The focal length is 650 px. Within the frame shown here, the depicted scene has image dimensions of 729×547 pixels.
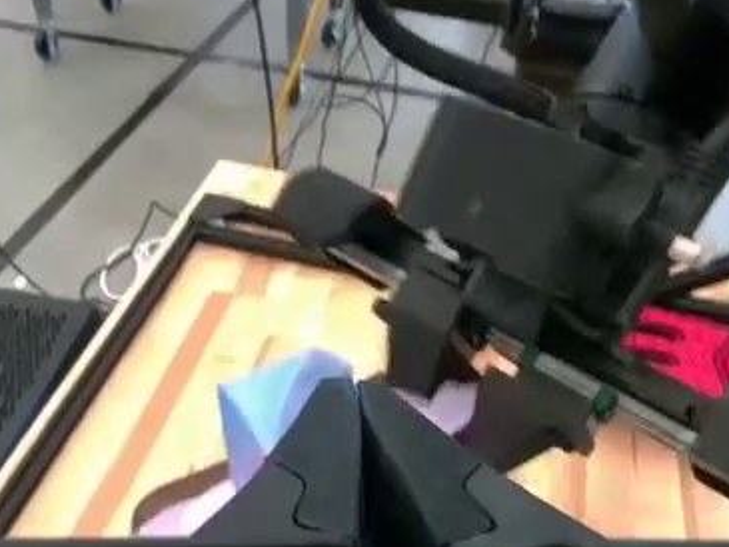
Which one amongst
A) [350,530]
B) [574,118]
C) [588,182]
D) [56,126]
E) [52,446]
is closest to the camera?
[350,530]

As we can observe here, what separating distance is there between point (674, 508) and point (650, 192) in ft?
1.945

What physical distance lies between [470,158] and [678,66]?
0.072 metres

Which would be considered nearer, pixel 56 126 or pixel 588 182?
pixel 588 182

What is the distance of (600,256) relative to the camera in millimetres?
150

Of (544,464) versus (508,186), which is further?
(544,464)

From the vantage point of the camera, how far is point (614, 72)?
20.8 centimetres

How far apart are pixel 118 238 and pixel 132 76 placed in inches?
43.46

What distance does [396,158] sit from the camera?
2405 millimetres

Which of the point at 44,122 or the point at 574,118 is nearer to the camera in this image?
the point at 574,118

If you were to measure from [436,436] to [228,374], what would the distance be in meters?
0.629

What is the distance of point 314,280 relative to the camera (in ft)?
2.637

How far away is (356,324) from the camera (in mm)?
758

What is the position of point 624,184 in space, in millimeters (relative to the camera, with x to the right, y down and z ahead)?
(53, -18, 140)

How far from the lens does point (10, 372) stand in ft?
2.915

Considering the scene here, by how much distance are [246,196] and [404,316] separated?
73.0cm

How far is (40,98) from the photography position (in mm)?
2579

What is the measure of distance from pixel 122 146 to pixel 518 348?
242.6 cm

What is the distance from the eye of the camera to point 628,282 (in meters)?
0.168

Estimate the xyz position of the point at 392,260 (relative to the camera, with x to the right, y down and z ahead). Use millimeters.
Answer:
(9, -4, 232)

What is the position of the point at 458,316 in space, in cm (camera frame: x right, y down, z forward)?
(2.8, 1.3, 19.8)

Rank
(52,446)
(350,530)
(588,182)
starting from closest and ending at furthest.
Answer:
1. (350,530)
2. (588,182)
3. (52,446)

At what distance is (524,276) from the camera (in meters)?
0.149
